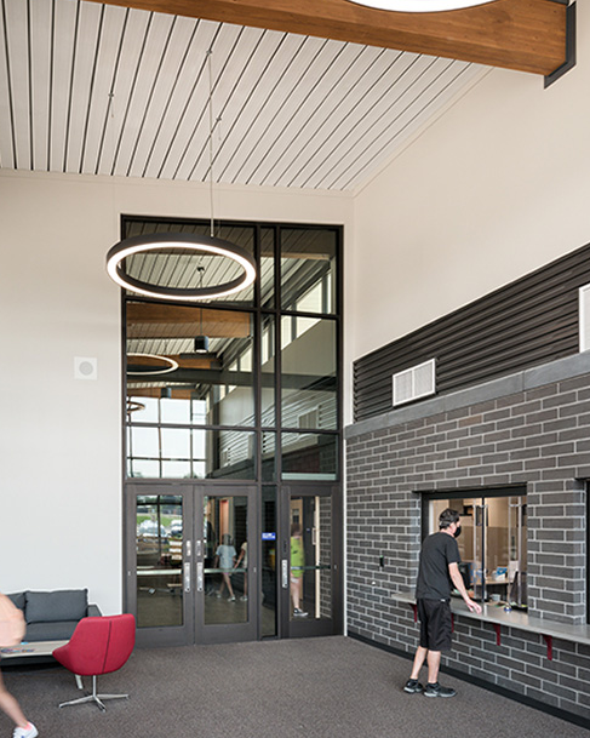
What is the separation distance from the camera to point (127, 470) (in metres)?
9.34

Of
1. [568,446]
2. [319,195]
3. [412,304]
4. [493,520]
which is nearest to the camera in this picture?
[568,446]

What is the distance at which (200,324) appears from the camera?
9.99 metres

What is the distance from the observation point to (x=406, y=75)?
748 cm

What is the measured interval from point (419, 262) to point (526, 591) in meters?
3.71

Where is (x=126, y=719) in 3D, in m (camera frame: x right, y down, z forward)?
(-1.31, 2.73, 5.89)

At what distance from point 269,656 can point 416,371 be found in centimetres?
353

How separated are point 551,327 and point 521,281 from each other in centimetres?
59

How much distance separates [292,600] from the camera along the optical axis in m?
9.74

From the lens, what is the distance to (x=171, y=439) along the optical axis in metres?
9.56

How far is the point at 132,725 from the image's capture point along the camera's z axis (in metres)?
5.73

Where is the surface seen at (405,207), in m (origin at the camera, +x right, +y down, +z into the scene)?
(1.24, -1.83, 9.03)

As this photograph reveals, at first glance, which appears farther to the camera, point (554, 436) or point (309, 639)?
point (309, 639)

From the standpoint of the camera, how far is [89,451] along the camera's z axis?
9182 mm

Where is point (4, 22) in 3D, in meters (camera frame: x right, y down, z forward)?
(-2.36, -2.81, 6.27)

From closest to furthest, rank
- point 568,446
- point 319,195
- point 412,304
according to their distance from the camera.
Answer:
point 568,446 < point 412,304 < point 319,195

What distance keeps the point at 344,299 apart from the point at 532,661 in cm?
540

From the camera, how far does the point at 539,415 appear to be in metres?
6.49

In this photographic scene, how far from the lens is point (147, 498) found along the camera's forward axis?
938 centimetres

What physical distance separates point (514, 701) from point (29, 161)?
7.60 meters

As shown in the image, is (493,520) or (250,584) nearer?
(493,520)

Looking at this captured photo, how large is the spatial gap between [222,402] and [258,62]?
4.30 metres
